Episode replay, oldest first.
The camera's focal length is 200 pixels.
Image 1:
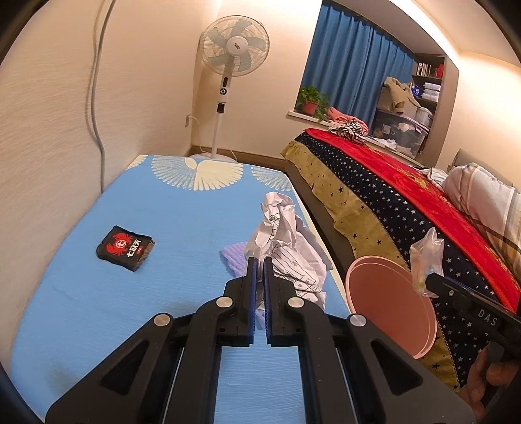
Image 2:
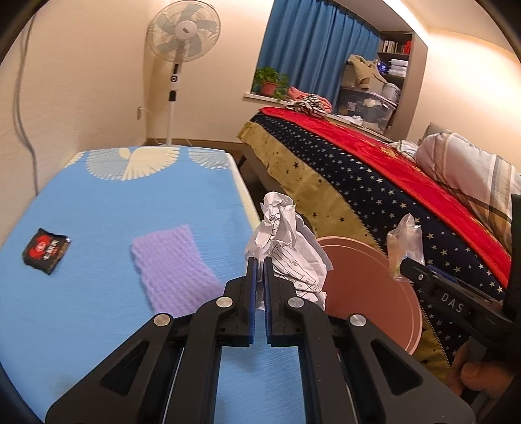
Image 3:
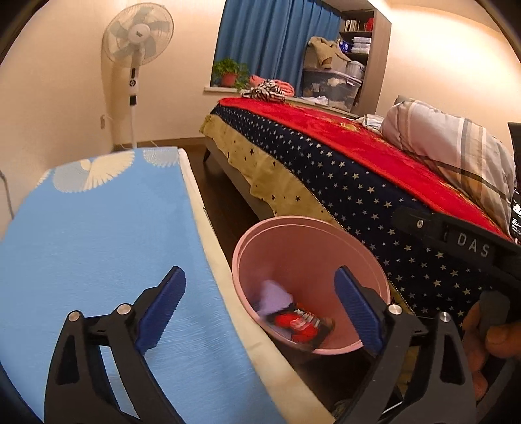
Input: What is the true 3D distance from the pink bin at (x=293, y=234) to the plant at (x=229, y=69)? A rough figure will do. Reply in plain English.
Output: The distance of the pink bin at (x=293, y=234) from the plant at (x=229, y=69) is about 174 cm.
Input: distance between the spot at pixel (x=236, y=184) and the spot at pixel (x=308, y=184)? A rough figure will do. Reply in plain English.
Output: The vector from the spot at pixel (x=236, y=184) to the spot at pixel (x=308, y=184) has a length of 43 cm.
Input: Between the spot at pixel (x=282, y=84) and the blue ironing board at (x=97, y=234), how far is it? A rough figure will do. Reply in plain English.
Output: The blue ironing board at (x=97, y=234) and the spot at pixel (x=282, y=84) sit about 190 cm from each other.
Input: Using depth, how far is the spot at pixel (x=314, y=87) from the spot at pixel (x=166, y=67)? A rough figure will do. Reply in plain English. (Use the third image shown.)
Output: A straight line from the spot at pixel (x=314, y=87) to the spot at pixel (x=166, y=67) would be 177 cm long.
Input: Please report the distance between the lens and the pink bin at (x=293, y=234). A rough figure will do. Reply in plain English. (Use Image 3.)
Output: The depth at the pink bin at (x=293, y=234) is 38 cm.
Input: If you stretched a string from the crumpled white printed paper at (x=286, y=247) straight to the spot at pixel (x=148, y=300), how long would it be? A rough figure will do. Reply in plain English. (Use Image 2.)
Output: The straight-line distance between the crumpled white printed paper at (x=286, y=247) and the spot at pixel (x=148, y=300) is 16 cm.
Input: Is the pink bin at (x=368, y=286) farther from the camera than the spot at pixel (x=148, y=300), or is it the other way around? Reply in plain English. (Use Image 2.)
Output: Of the pink bin at (x=368, y=286) and the spot at pixel (x=148, y=300), the one sitting further away is the pink bin at (x=368, y=286).
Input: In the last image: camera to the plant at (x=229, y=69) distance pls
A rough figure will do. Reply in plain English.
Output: The range from the camera to the plant at (x=229, y=69) is 145 cm.
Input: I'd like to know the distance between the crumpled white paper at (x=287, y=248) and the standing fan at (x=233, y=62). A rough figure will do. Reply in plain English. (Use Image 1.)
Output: The standing fan at (x=233, y=62) lies at a distance from the crumpled white paper at (x=287, y=248) of about 133 cm.
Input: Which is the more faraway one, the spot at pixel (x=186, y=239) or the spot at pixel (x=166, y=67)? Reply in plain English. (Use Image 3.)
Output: Seen from the camera, of the spot at pixel (x=186, y=239) and the spot at pixel (x=166, y=67) the further one is the spot at pixel (x=166, y=67).
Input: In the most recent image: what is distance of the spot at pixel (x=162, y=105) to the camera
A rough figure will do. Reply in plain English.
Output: From the lens, the spot at pixel (x=162, y=105) is about 123 cm away.
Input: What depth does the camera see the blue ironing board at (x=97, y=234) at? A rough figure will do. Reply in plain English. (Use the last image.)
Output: From where the picture was taken, the blue ironing board at (x=97, y=234) is about 23 cm away.
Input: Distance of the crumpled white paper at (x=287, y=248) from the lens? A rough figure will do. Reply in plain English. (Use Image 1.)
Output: Seen from the camera, the crumpled white paper at (x=287, y=248) lies at a depth of 14 cm.
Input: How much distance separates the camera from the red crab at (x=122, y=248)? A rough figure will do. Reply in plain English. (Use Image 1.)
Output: The distance from the camera to the red crab at (x=122, y=248) comes out to 25 cm.
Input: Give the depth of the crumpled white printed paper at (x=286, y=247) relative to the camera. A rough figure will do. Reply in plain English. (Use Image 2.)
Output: The camera is separated from the crumpled white printed paper at (x=286, y=247) by 13 cm.
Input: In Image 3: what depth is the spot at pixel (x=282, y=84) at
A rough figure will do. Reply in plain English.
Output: The depth of the spot at pixel (x=282, y=84) is 160 cm.
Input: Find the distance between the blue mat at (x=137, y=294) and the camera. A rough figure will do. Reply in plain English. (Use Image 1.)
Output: The depth at the blue mat at (x=137, y=294) is 21 cm.
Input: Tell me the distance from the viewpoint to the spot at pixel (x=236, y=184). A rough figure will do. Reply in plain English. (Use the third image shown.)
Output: The depth at the spot at pixel (x=236, y=184) is 82 cm.
